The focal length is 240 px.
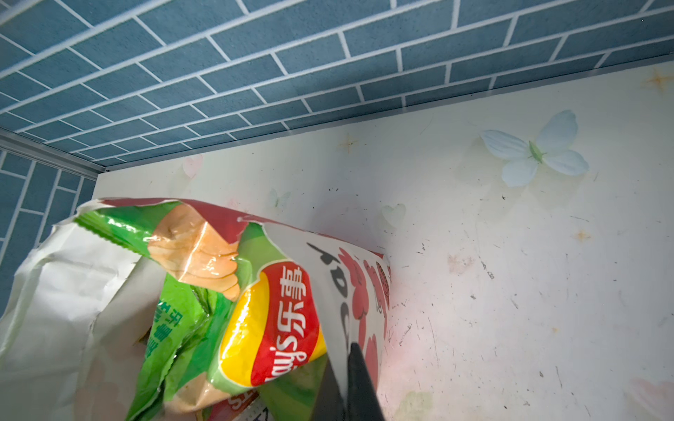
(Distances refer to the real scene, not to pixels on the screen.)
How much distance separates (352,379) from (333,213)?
0.290 m

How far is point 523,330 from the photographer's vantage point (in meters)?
0.260

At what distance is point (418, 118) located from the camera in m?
0.356

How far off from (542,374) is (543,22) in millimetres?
356

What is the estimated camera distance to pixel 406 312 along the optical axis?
0.299 metres

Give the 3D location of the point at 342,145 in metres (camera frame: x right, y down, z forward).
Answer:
(0.000, -0.114, 0.382)

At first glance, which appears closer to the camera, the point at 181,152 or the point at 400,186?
the point at 400,186

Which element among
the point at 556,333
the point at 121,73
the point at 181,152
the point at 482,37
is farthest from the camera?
the point at 181,152

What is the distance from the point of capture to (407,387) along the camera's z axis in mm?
280

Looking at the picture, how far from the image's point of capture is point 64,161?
0.542 m

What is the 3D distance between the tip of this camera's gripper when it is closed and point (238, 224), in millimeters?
69

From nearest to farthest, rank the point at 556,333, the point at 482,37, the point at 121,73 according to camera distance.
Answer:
the point at 556,333 < the point at 482,37 < the point at 121,73

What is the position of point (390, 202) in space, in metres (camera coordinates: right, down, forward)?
(0.068, -0.024, 0.336)

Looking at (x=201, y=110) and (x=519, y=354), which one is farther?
(x=201, y=110)

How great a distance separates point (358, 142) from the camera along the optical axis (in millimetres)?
375

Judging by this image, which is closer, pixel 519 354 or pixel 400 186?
pixel 519 354

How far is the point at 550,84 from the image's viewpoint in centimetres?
31.6

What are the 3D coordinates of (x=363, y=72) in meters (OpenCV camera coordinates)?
(0.029, -0.189, 0.322)

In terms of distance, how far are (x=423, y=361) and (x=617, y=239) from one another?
244 mm

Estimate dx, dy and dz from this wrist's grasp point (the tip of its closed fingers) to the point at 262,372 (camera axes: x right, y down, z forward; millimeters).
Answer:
(-36, 14, 14)

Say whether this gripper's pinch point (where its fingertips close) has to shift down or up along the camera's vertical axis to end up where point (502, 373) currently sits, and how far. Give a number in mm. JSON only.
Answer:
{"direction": "down", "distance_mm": 105}

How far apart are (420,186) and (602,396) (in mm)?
271

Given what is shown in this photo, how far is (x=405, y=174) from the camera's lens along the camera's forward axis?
0.340 m

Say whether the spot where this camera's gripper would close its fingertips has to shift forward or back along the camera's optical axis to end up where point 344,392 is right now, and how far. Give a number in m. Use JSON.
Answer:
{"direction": "back", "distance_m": 0.025}

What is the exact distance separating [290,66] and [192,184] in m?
0.295

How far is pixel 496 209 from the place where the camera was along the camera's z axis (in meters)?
0.295

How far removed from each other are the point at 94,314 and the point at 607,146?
1.674 ft
